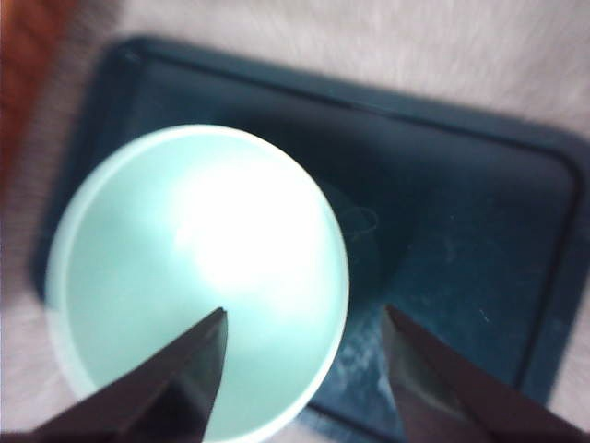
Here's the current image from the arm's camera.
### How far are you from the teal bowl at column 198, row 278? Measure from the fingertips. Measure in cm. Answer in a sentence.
From the fingertips, the distance to the teal bowl at column 198, row 278 comes to 10.1 centimetres.

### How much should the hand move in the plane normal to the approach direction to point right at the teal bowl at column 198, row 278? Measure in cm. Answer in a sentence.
In gripper coordinates, pointing the fingers straight at the teal bowl at column 198, row 278 calls for a shift of 5.3 centimetres to the left and 3.1 centimetres down.

